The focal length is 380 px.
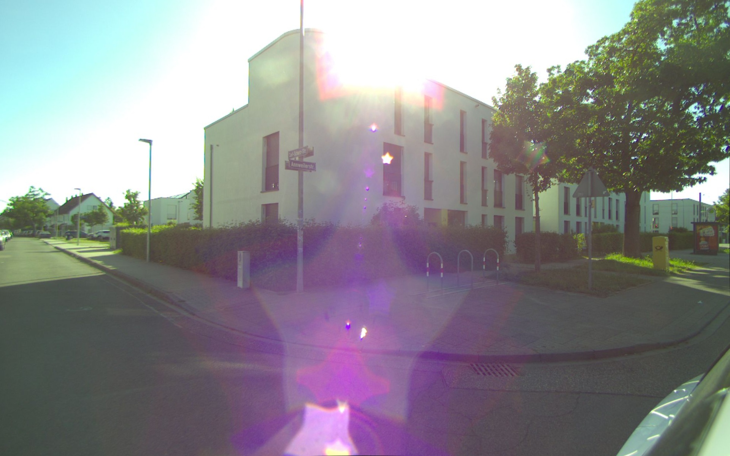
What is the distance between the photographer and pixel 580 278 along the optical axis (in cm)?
1042

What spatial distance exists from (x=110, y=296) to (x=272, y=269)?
3.65 m

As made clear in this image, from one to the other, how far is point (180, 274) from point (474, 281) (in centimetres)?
872

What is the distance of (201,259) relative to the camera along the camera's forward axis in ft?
42.8

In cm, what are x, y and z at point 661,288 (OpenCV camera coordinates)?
(788, 163, 986)

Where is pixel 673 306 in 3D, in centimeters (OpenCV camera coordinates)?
(637, 162, 766)

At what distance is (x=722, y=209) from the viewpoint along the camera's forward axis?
36.2 metres

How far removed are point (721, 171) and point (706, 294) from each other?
17359 millimetres

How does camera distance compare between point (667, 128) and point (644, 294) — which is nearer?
point (644, 294)

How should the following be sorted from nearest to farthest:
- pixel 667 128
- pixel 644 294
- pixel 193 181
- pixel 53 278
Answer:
pixel 644 294 → pixel 53 278 → pixel 667 128 → pixel 193 181

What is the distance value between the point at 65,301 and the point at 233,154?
1170 centimetres

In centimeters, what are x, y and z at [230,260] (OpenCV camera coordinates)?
(-386, 107, 1128)

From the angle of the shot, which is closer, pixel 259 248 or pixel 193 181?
pixel 259 248

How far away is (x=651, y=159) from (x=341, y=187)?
14515mm

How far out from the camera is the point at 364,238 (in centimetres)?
1080

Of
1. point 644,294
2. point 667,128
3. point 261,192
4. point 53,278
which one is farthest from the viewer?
point 667,128

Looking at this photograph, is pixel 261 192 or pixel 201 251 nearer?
pixel 201 251

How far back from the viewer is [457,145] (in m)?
21.0

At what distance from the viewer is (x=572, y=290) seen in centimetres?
919

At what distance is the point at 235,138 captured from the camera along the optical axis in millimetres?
18386

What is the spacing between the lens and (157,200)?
6391 cm

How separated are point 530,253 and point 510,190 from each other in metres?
9.44

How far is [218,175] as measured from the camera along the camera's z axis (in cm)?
1993
